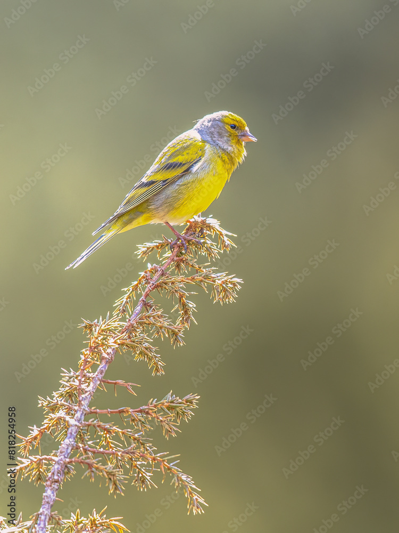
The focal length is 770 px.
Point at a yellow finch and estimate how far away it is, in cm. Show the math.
Pixel: (182, 178)
Opposite edges: (65, 269), (244, 123)
Size in the image = √((244 − 65)² + (269 − 123)²) = 231 px
Real size ≈ 11.8 cm
Depth = focal length × real size / size in the image = 770 × 11.8 / 231 = 39.3 cm
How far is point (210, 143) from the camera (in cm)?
40.8
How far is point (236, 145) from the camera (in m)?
0.413
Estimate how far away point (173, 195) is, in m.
0.390
